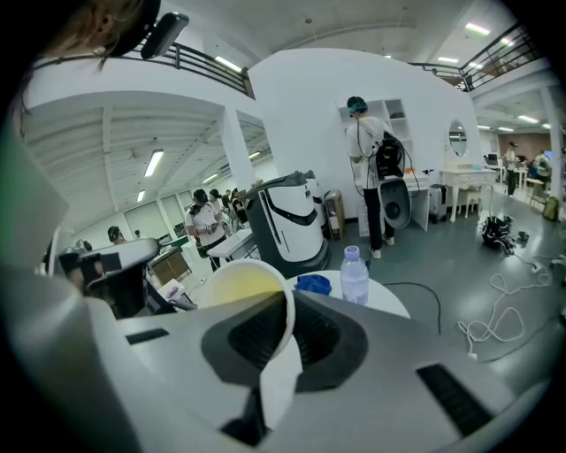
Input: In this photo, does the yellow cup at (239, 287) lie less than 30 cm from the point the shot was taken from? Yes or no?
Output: Yes
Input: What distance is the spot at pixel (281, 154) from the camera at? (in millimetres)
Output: 2279 mm
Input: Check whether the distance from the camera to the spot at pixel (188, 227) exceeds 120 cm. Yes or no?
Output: Yes
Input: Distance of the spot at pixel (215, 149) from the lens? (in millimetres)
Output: 3184 mm
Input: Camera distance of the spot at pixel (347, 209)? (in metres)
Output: 2.209 m
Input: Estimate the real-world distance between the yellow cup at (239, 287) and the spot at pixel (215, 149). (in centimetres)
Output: 426.9 cm
